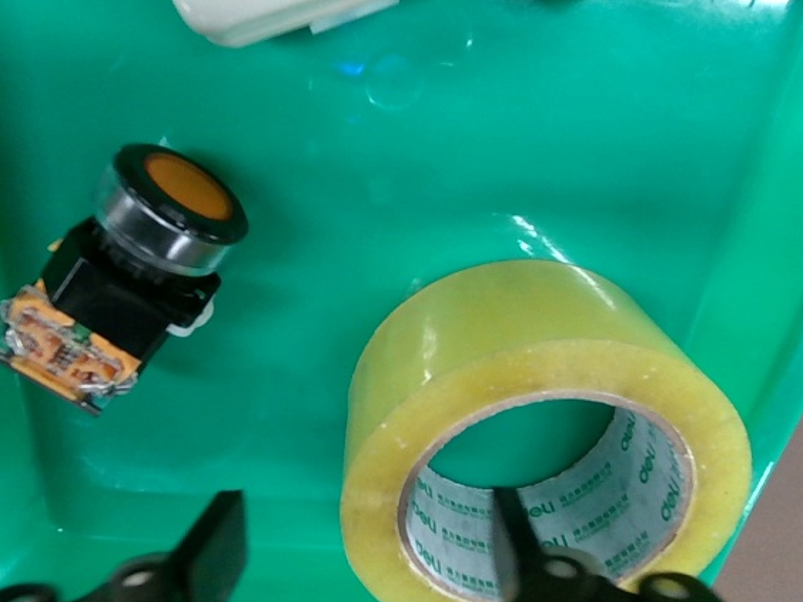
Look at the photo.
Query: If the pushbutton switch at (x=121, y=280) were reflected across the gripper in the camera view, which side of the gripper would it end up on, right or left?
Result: right
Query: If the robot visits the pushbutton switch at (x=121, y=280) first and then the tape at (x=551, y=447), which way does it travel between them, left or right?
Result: right
